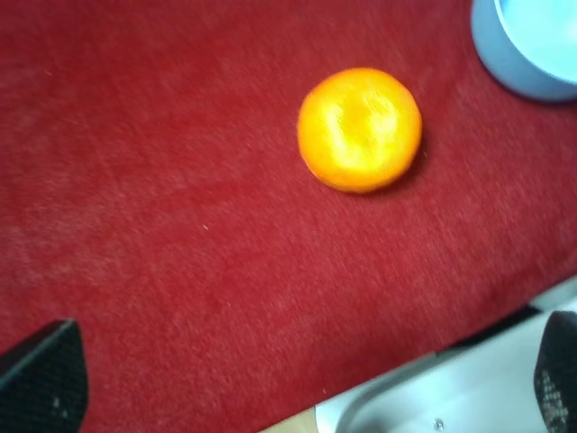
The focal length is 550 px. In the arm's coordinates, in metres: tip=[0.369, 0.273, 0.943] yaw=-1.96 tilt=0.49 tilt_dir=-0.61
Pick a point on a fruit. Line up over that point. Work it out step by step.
Fruit: pixel (360, 129)
Spot straight below the gripper: (255, 294)
Gap right in the image ~ 0.056 m
Gap up in the image ~ 0.095 m
Image right, in the arm's axes = (cos(yaw), sin(yaw)) = (cos(-1.96), sin(-1.96)) = (-0.379, -0.925)
Image up, in the arm's axes = (-sin(yaw), cos(yaw)) = (0.925, -0.379)
Move = gap right * image right + gap up * image up = 0.056 * (-0.379, -0.925) + 0.095 * (0.925, -0.379) = (0.067, -0.088) m
New position = tip + move = (0.369, 0.273) + (0.067, -0.088) = (0.436, 0.185) m
Distance to move = sqrt(0.067**2 + (-0.088)**2) = 0.111 m
Lined up before moving (within 0.02 m)? 0.111 >= 0.02, so no
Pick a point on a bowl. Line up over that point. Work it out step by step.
Bowl: pixel (505, 68)
Spot straight below the gripper: (255, 294)
Gap right in the image ~ 0.156 m
Gap up in the image ~ 0.143 m
Image right, in the arm's axes = (cos(yaw), sin(yaw)) = (cos(-1.96), sin(-1.96)) = (-0.379, -0.925)
Image up, in the arm's axes = (-sin(yaw), cos(yaw)) = (0.925, -0.379)
Move = gap right * image right + gap up * image up = 0.156 * (-0.379, -0.925) + 0.143 * (0.925, -0.379) = (0.073, -0.198) m
New position = tip + move = (0.369, 0.273) + (0.073, -0.198) = (0.442, 0.075) m
Distance to move = sqrt(0.073**2 + (-0.198)**2) = 0.211 m
Lined up before moving (within 0.02 m)? 0.211 >= 0.02, so no
